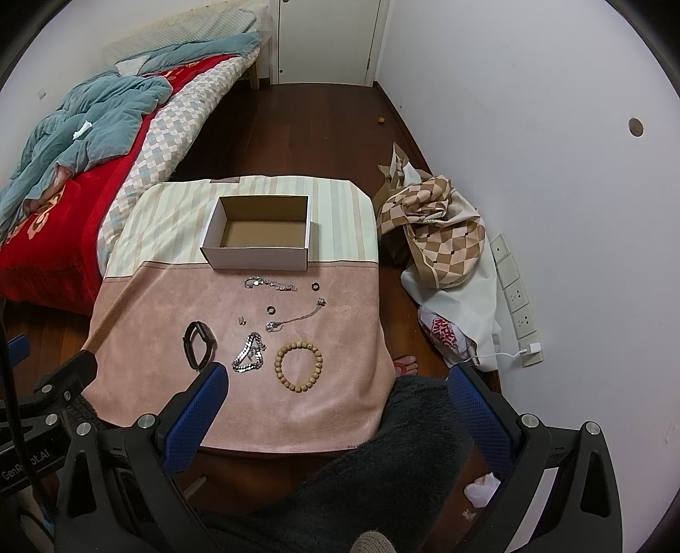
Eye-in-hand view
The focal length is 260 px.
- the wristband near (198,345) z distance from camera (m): 0.383
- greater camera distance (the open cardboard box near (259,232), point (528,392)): point (528,392)
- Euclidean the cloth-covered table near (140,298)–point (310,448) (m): 0.406
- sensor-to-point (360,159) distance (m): 1.333
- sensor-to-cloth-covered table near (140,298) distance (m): 0.398
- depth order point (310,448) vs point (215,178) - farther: point (215,178)
